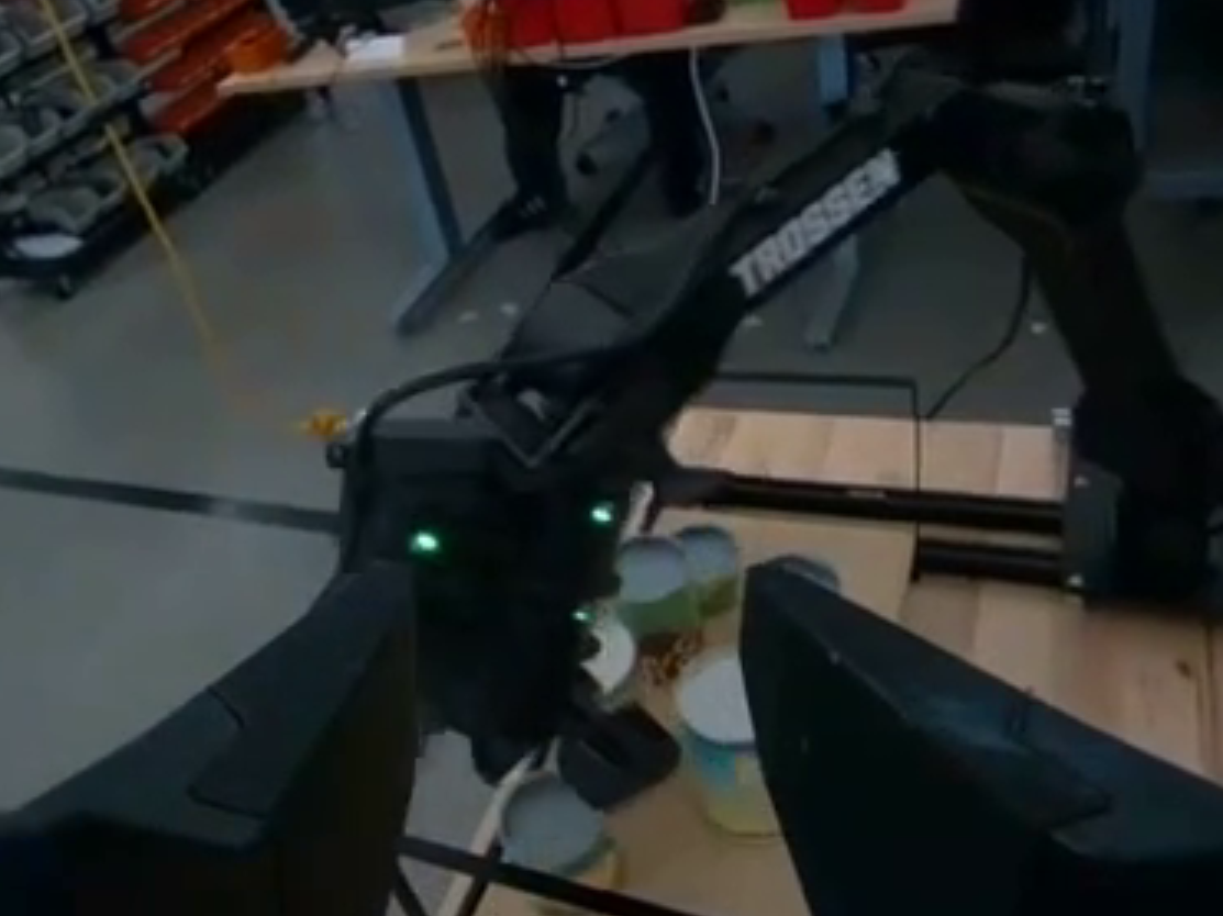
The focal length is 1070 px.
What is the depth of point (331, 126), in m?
4.78
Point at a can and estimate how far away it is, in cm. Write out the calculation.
Pixel: (720, 759)
Edges: (699, 657), (740, 833)
Size in pixels = sqrt((740 - 699)**2 + (833 - 657)**2) = 181 px
Actual size ~ 10.5 cm
Depth = focal length * actual size / size in pixels = 1070 * 10.5 / 181 = 62.1 cm
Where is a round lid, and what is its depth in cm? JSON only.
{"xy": [713, 690], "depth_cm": 59.6}
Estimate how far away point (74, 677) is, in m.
2.28
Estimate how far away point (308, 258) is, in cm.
370.4
